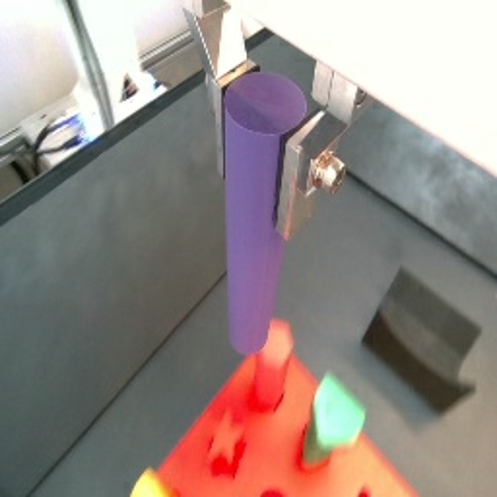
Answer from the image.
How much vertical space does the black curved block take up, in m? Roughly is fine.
0.06 m
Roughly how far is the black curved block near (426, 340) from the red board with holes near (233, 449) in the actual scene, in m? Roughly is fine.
0.32 m
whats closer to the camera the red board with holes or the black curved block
the red board with holes
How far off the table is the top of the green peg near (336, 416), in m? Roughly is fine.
0.15 m
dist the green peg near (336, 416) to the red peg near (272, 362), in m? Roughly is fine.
0.06 m
